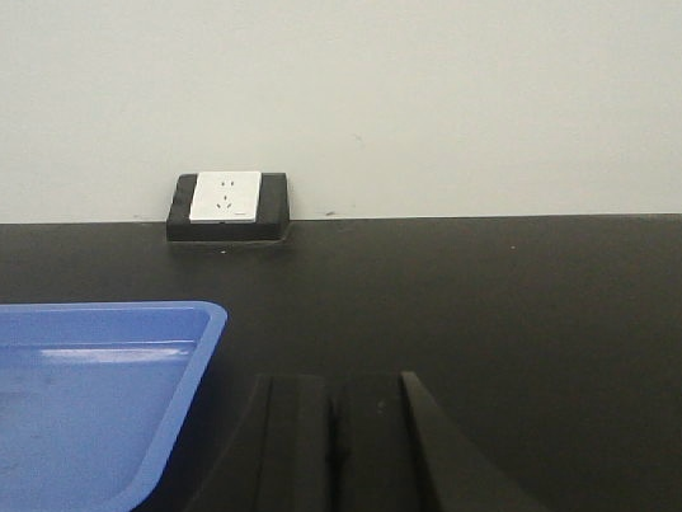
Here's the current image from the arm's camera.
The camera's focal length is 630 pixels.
[request] Of the two, the point at x=554, y=146 and the blue tray seen at x=69, y=441, which is closest to the camera?
[reply] the blue tray seen at x=69, y=441
[request] Identify the one closer to the camera: the point at x=85, y=120 or the point at x=273, y=252.
[reply] the point at x=273, y=252
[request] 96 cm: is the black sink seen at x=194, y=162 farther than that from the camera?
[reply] I can't tell, because I don't see any black sink.
[request] Tell me which of the point at x=581, y=304 and the point at x=450, y=264 is more distant from the lens.
[reply] the point at x=450, y=264
